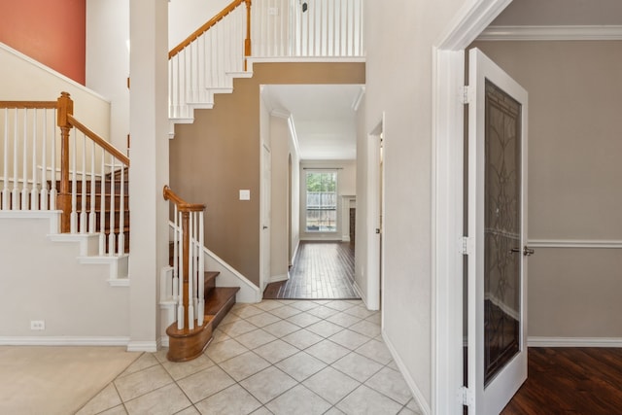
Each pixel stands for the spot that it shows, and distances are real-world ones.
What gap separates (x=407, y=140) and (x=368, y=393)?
5.54 ft

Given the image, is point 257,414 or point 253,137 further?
point 253,137

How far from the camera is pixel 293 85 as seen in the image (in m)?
3.38

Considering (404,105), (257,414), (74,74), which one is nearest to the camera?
(257,414)

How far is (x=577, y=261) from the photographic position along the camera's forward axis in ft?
7.39

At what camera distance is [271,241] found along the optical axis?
4195 mm

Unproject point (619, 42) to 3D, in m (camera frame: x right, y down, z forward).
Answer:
(2.59, -1.39, 2.20)

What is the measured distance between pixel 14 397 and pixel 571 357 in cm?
392

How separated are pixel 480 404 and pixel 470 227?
0.90 m

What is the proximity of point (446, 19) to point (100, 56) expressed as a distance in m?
5.47

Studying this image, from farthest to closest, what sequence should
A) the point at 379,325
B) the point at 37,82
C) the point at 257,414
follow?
the point at 37,82 → the point at 379,325 → the point at 257,414

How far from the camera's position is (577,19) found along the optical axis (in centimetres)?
212

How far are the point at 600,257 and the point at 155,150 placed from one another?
3861 millimetres

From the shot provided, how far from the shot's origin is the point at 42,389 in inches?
66.9

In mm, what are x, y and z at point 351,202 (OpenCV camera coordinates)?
(1307, -157, 8516)

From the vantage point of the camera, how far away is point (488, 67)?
1.40 metres

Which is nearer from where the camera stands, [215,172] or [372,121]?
[372,121]

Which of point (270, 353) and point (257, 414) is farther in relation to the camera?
point (270, 353)

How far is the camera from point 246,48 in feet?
11.1

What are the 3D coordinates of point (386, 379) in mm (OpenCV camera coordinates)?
(526, 1202, 1837)

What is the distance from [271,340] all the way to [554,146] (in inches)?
117

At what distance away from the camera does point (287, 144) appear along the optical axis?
4297mm

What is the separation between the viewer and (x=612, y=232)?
2.23m
